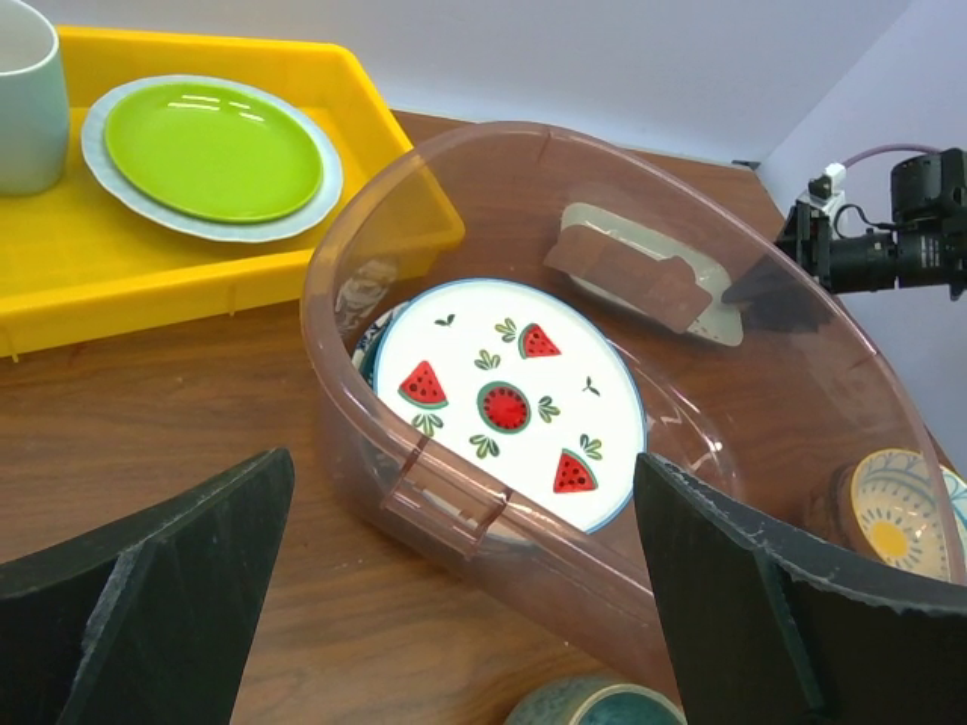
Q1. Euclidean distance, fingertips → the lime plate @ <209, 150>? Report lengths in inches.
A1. 16.3

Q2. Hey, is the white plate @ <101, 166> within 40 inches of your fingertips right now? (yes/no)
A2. yes

